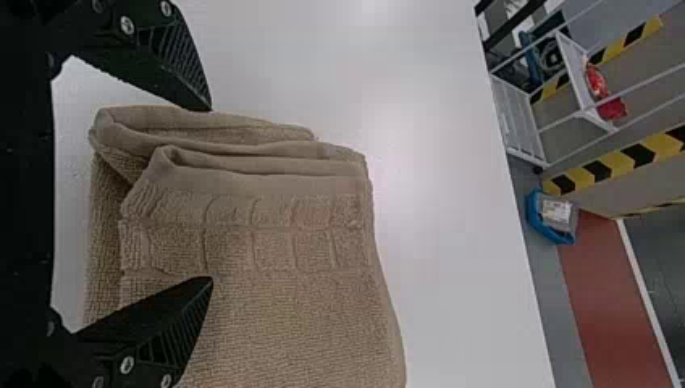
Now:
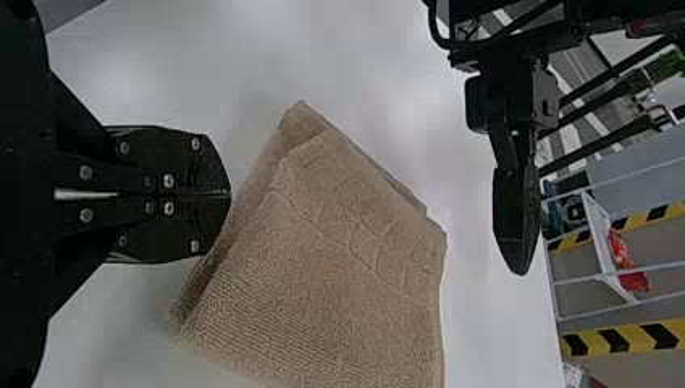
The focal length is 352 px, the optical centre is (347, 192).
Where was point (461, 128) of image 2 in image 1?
out of view
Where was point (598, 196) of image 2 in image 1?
[573, 34]
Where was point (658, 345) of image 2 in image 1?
[637, 163]
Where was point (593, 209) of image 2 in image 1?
[570, 48]
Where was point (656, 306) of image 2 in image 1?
[635, 127]
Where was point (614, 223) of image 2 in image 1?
[592, 58]
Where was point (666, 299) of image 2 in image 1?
[643, 119]
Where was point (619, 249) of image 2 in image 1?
[597, 82]
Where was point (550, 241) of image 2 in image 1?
[531, 94]
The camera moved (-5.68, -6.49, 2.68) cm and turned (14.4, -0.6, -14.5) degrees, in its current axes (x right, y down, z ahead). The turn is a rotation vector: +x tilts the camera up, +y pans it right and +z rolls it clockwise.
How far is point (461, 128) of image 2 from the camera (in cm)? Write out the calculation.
Same point in image 1: out of view, so can't triangulate
Depth by eye ~ 55.4 cm
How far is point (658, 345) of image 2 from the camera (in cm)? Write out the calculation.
Same point in image 1: (637, 163)
Lens distortion: small
With the camera's turn undone = (637, 163) rotated by (-14.4, 0.6, 14.5) degrees = (641, 330)
Parallax in x = 641 - 658 = -17 px
Pixels from centre = 641 - 347 = 294 px
Depth = (focal length * move right - pixels from centre * move ahead) / parallax = (352 * (-5.68) - 294 * 2.68) / (-17) = (-1999.36 - 787.92) / (-17) = -2787.28 / (-17) = 164.0 cm
